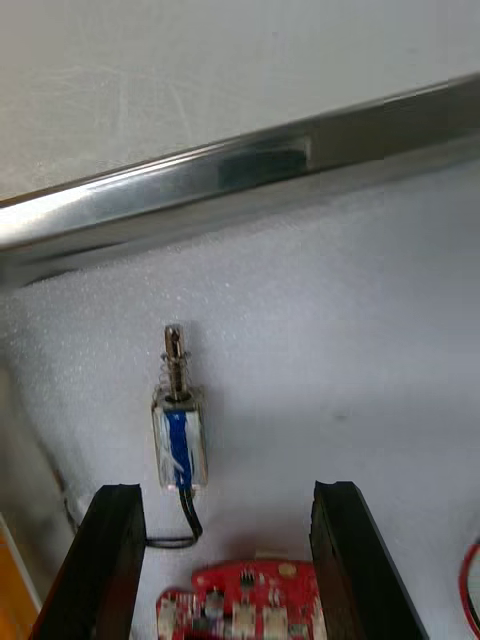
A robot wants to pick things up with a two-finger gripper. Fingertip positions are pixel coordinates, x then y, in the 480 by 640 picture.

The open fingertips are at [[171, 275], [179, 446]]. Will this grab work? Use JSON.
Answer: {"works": false, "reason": "finger_hits_object"}

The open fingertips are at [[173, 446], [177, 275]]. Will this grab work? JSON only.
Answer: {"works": false, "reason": "finger_hits_object"}

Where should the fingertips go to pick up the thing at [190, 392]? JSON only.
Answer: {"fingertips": [[131, 432], [241, 425]]}

